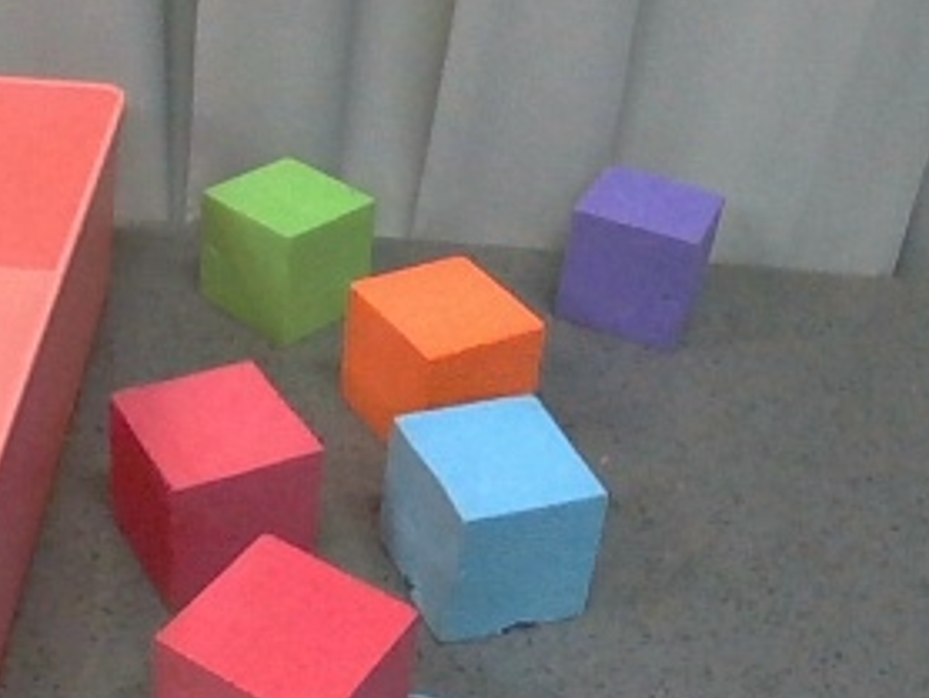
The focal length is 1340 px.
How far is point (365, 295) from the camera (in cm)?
56.3
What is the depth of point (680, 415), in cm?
60.9
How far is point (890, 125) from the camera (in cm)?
67.8
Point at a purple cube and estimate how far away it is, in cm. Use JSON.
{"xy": [643, 228], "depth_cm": 63.0}
